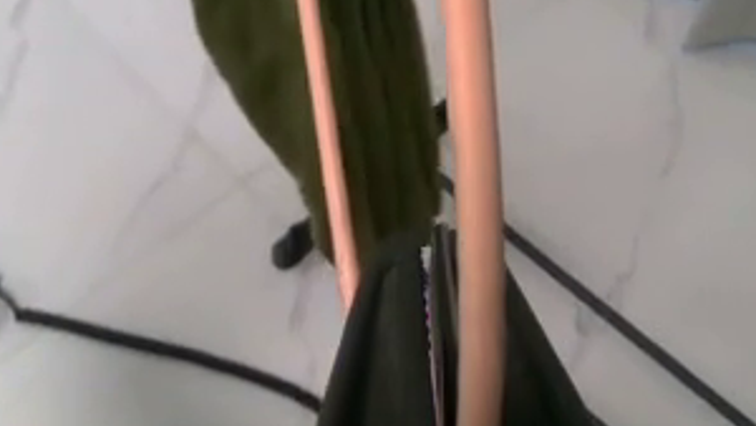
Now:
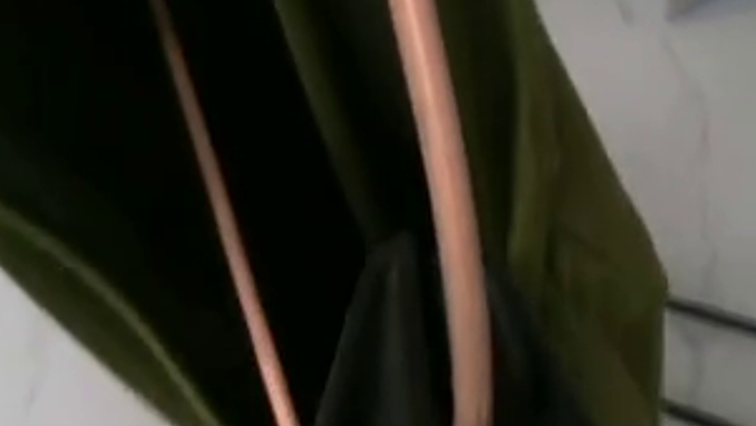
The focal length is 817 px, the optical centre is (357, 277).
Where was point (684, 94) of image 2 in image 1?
[668, 118]
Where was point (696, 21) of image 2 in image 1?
[706, 59]
